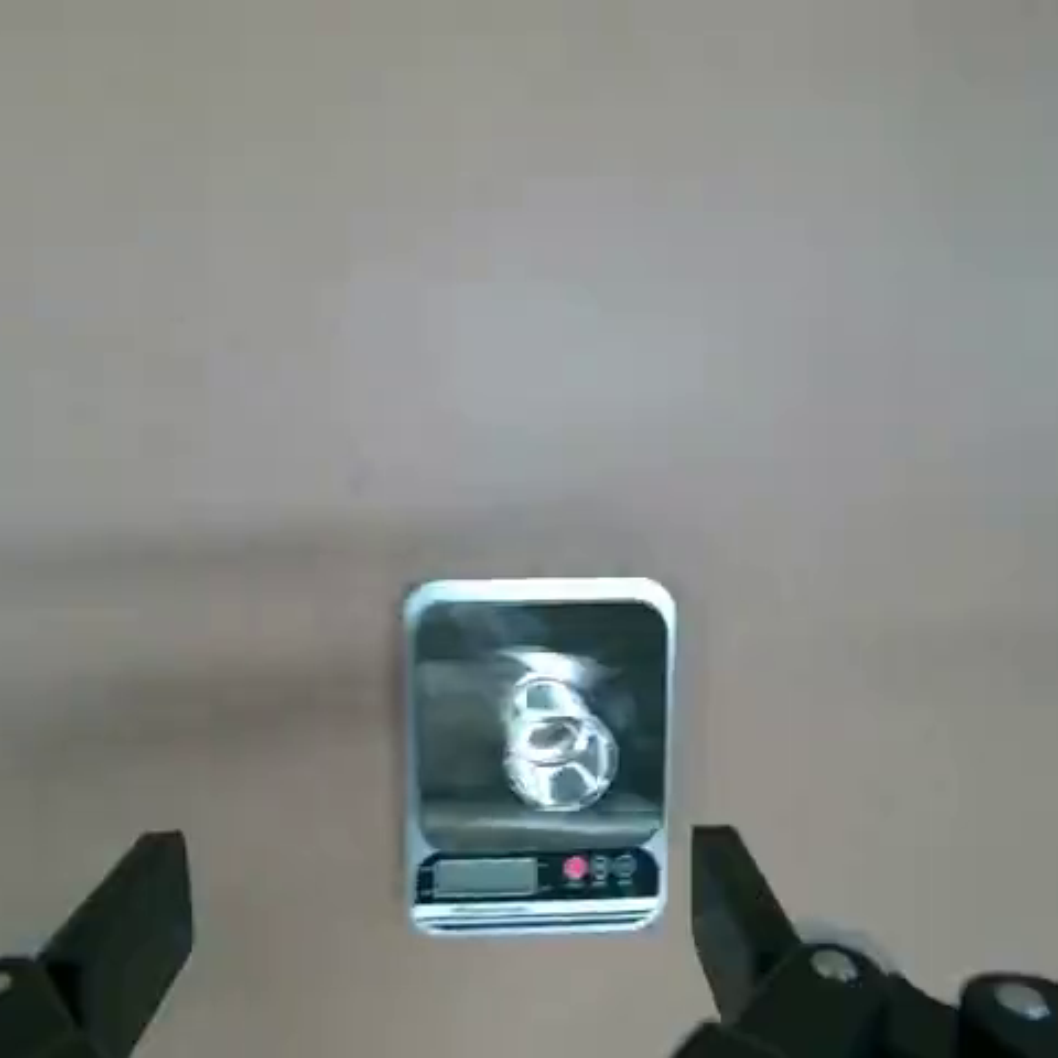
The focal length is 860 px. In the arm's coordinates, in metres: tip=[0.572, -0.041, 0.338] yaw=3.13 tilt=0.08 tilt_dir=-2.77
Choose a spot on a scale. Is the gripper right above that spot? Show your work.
Scale: at (461, 761)
Where the gripper would land: (437, 584)
Offset right in the picture: about 0.012 m
Offset up in the picture: about -0.099 m
Picture right, in the arm's axes = (cos(yaw), sin(yaw)) = (cos(3.13), sin(3.13)) = (-1.000, 0.012)
Picture up, in the arm's axes = (-sin(yaw), cos(yaw)) = (-0.012, -1.000)
Move = offset right * picture right + offset up * picture up = 0.012 * (-1.000, 0.012) + (-0.099) * (-0.012, -1.000) = (-0.011, 0.099) m
New position = tip + move = (0.572, -0.041) + (-0.011, 0.099) = (0.561, 0.058) m
Length of the move = sqrt((-0.011)^2 + 0.099^2) = 0.100 m
Lined up (within 0.02 m)? 0.100 >= 0.02, so no
